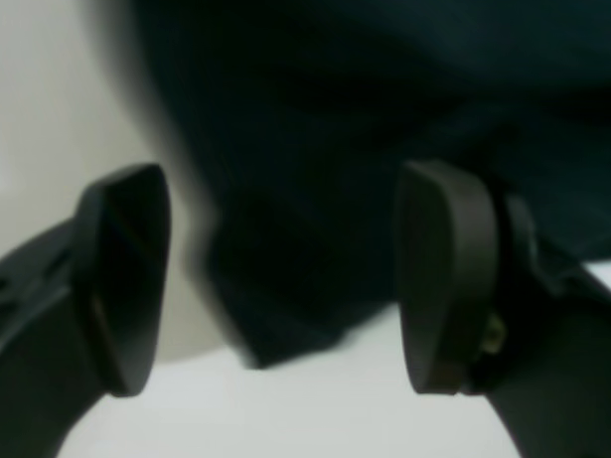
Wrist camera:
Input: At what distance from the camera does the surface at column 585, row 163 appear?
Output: Looks like 14.7 centimetres.
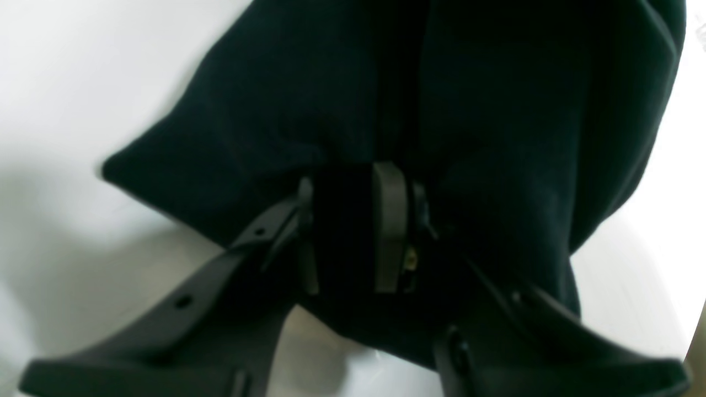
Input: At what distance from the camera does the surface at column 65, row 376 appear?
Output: Looks like 4.3 centimetres.
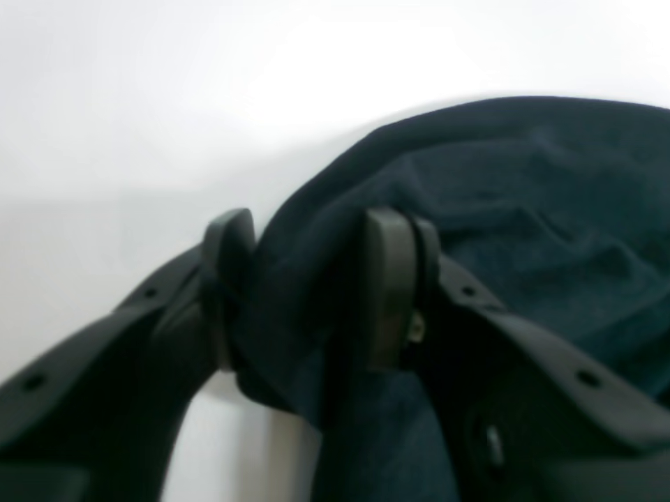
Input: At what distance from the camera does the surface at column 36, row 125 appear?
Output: Looks like 10.8 centimetres.
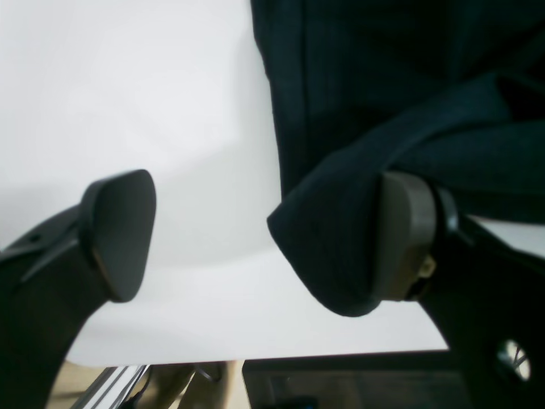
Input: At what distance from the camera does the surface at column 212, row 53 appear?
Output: Looks like 19.5 centimetres.
